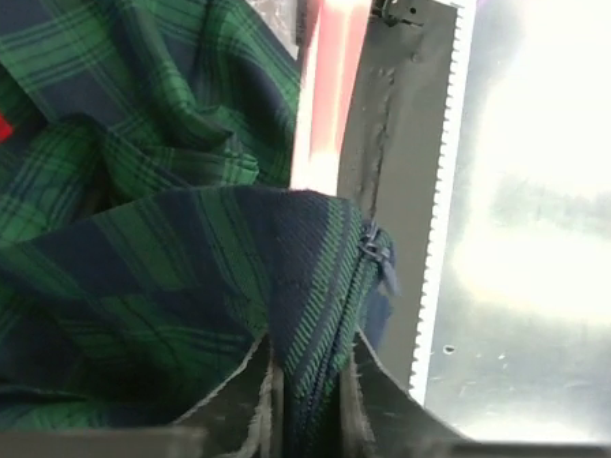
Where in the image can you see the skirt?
[135,251]

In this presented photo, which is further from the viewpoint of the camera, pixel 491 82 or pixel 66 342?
pixel 491 82

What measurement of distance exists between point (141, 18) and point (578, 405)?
0.472 metres

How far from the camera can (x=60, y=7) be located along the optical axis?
1.250ft

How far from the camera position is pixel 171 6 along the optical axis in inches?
15.42

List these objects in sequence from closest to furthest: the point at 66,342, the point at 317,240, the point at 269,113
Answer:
the point at 317,240 → the point at 66,342 → the point at 269,113

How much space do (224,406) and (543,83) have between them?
1.673ft

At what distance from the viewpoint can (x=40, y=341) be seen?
32.3 cm

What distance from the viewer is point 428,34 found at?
0.472 m

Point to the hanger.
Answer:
(326, 71)

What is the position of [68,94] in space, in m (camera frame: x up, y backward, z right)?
(0.091, -0.374, -0.162)

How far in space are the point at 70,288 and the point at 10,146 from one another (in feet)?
0.465

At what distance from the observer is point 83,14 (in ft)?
1.265

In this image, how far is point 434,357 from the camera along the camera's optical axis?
1.403 feet

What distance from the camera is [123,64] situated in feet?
1.252

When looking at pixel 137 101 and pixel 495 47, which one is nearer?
pixel 137 101

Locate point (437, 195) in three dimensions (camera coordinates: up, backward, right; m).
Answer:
(0.028, -0.451, 0.111)

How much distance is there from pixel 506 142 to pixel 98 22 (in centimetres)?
34.6

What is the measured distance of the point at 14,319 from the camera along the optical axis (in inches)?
12.73
